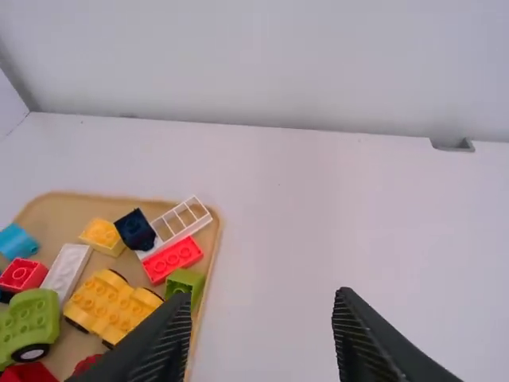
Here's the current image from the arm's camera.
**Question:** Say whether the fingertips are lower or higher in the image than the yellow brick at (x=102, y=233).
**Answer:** lower

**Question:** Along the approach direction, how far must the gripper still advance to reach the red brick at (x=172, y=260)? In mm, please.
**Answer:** 213 millimetres

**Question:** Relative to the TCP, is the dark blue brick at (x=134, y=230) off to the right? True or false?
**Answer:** false

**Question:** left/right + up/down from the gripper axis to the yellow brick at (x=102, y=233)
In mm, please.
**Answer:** left 189 millimetres, down 132 millimetres

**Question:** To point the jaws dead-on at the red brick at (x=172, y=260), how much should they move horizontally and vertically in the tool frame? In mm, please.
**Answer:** left 101 millimetres, down 151 millimetres

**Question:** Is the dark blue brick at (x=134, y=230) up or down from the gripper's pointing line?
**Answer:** down

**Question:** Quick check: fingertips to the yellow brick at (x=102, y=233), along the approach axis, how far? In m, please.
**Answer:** 0.240 metres

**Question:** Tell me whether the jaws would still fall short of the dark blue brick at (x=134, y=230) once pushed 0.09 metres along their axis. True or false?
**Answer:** true

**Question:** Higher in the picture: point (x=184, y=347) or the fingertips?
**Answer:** the fingertips

